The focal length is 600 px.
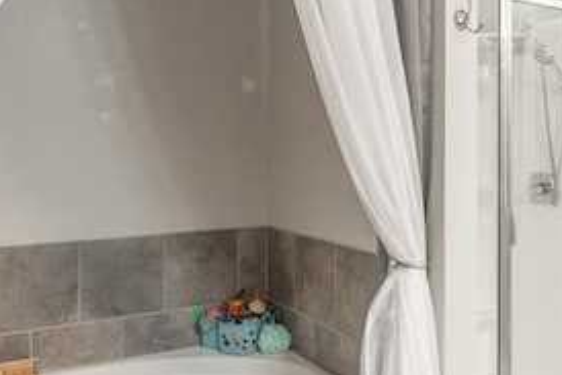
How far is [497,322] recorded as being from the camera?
7.63 feet

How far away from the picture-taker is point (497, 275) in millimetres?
2321

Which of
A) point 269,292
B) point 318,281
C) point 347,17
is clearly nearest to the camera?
point 347,17

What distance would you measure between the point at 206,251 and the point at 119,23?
3.18ft

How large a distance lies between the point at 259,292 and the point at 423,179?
1198 mm

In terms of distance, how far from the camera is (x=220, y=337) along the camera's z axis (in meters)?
2.44

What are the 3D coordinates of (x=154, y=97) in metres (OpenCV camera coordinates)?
(-0.49, -0.37, 2.43)

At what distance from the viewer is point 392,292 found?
5.08 feet

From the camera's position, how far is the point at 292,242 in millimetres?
2377

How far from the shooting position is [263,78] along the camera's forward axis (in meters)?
2.59

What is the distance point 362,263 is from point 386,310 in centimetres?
33

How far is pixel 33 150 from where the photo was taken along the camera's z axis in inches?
89.3

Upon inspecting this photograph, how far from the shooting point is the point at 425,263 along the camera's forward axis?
1569mm

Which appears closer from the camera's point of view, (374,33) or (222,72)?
(374,33)

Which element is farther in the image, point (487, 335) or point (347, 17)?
point (487, 335)

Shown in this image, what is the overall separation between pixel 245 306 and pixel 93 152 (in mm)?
841

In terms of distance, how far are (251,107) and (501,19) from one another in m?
1.10

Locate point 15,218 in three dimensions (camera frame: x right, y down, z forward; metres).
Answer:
(-0.93, 0.10, 2.25)

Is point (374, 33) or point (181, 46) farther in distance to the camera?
point (181, 46)

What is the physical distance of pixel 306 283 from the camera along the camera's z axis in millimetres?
2252

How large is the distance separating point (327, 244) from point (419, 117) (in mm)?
731

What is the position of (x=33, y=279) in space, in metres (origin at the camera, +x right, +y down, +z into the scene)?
(-0.87, 0.32, 2.28)

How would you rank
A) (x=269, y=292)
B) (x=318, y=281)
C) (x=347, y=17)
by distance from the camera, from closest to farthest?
(x=347, y=17)
(x=318, y=281)
(x=269, y=292)
